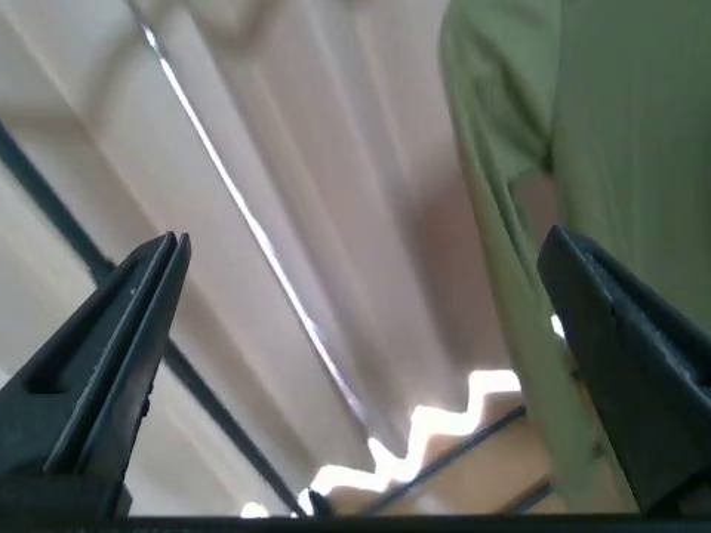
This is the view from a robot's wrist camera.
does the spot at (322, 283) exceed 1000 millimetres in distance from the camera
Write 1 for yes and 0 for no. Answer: 0
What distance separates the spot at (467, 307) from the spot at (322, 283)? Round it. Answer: 36 centimetres
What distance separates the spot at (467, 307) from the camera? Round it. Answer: 97 centimetres
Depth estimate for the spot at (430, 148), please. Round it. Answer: 76 centimetres
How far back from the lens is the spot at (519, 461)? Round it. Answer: 103 centimetres
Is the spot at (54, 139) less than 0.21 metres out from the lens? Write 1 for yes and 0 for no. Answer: 0
